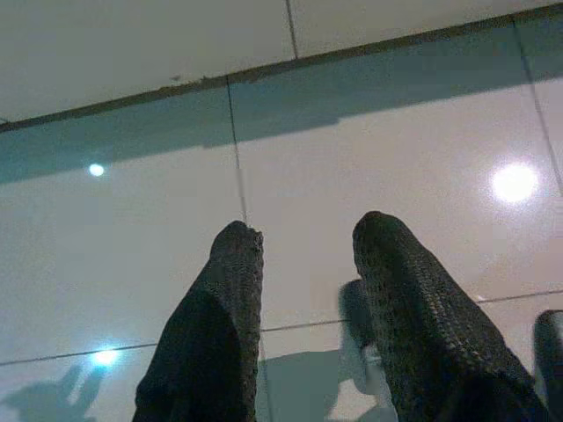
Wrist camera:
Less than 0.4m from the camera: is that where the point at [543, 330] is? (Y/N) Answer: N
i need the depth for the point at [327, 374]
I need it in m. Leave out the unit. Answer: 0.622
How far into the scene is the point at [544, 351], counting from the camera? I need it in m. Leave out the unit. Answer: 0.587
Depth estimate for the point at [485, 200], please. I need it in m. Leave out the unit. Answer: 0.641
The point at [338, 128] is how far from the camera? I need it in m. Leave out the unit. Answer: 0.689
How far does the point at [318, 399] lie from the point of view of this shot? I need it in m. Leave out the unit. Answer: 0.620
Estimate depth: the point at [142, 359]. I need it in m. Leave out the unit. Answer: 0.668
